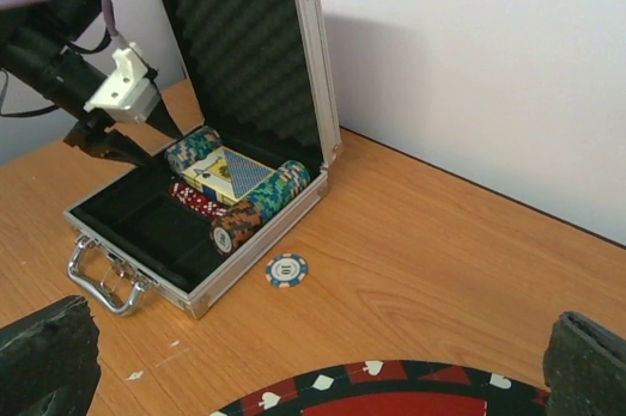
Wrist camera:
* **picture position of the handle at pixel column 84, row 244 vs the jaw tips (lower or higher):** Higher.
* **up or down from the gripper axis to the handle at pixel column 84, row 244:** Down.
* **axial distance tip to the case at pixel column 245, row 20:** 41 centimetres.
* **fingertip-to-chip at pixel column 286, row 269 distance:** 37 centimetres.
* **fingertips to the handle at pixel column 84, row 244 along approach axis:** 31 centimetres.
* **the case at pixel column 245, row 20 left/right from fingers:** 8 centimetres to the left.
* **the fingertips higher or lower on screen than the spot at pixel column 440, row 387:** Higher.
